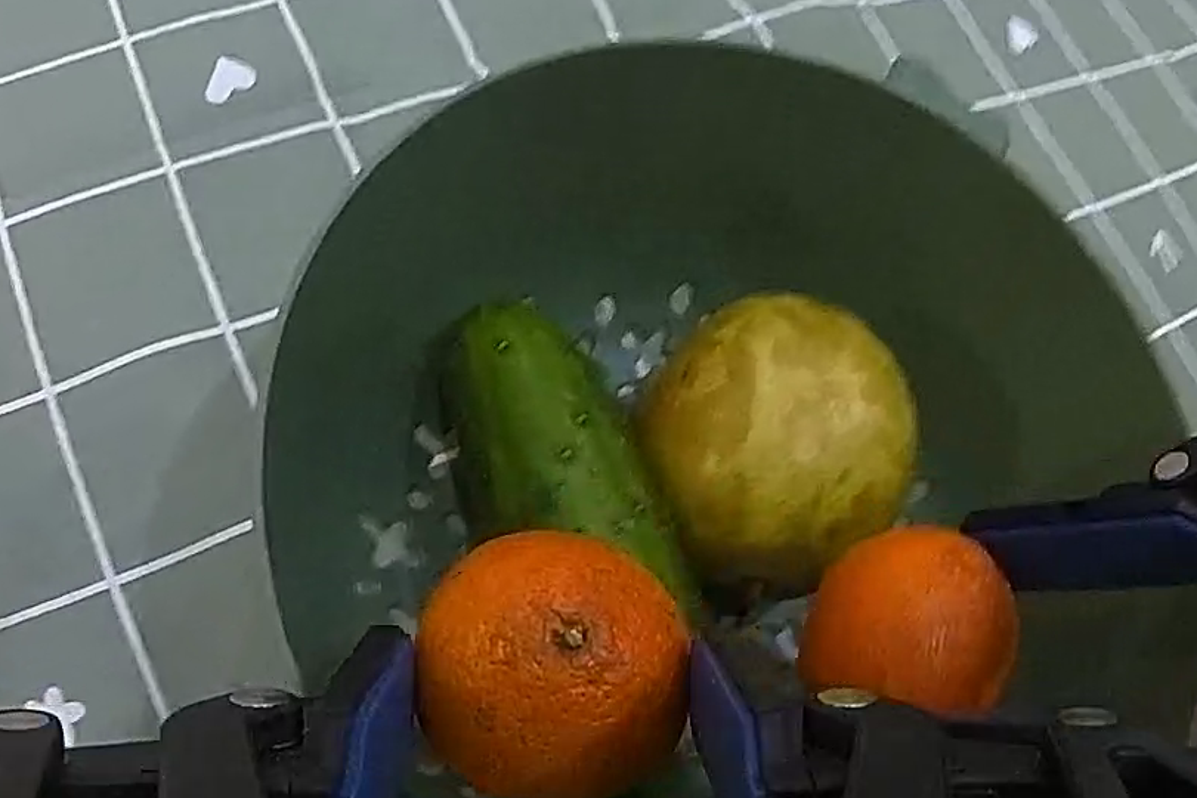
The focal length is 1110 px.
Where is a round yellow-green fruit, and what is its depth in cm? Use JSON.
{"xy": [776, 421], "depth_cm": 22.0}
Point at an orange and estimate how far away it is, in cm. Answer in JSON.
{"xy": [554, 655], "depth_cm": 14.2}
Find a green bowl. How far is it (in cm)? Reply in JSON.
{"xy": [628, 188], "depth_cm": 24.8}
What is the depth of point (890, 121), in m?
0.240
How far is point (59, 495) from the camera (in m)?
0.236
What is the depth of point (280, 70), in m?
0.295
